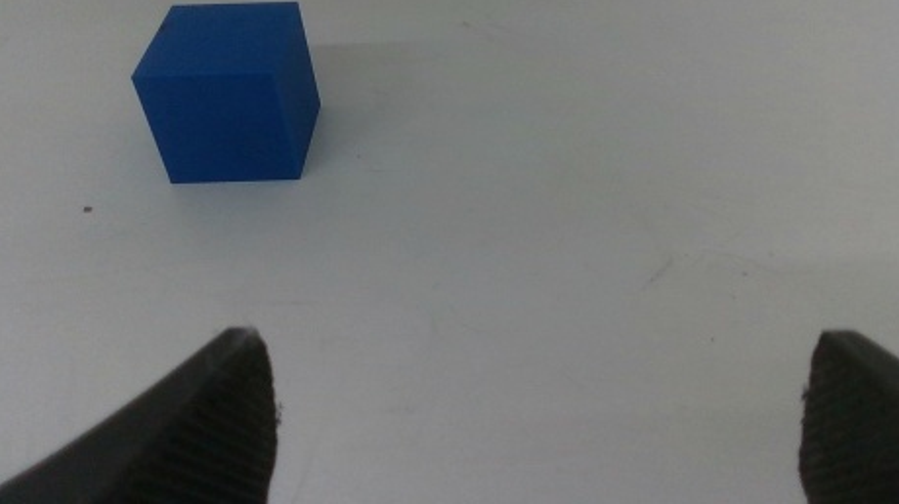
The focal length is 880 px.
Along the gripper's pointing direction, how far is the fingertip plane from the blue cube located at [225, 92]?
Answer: 20.8 cm
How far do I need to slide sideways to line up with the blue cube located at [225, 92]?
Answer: 10.5 cm left
